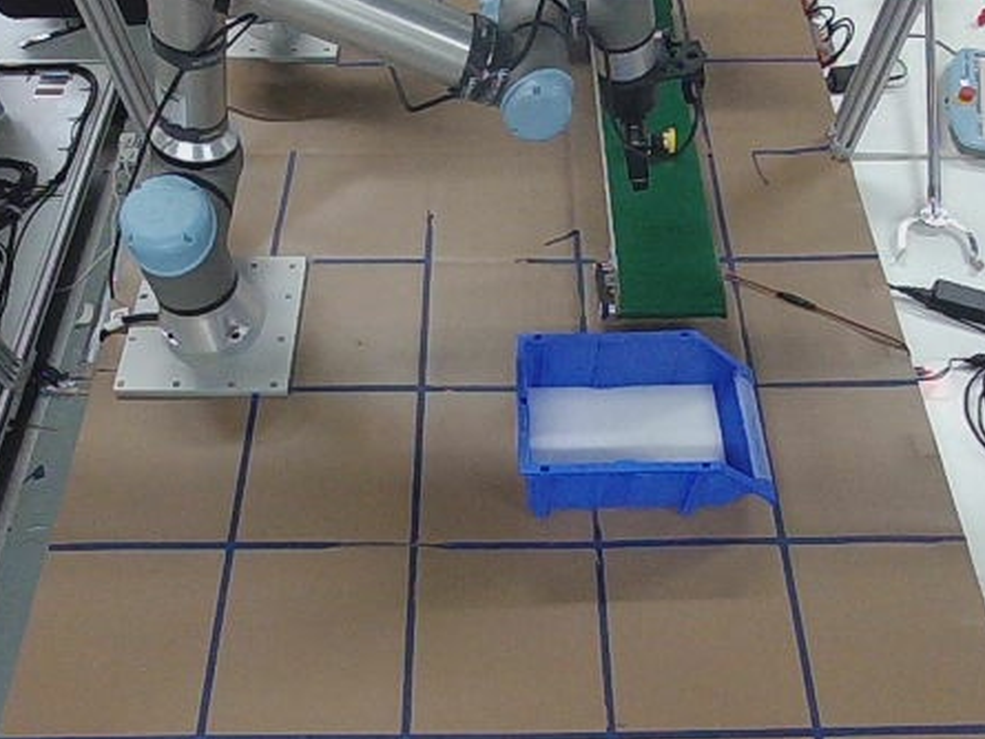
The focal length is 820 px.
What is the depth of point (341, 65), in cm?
152.7
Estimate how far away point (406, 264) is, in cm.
129.7
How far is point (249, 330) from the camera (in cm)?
119.6
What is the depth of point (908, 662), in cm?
97.9
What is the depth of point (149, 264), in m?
1.043
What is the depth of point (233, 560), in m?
1.056
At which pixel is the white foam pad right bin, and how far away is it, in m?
(587, 423), 1.116 m
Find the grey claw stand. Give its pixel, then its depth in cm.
(935, 215), 141.8 cm
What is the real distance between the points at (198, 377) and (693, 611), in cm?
75.9
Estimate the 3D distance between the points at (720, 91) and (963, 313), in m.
0.579
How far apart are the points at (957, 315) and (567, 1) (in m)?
0.833
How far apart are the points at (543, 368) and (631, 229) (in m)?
0.290
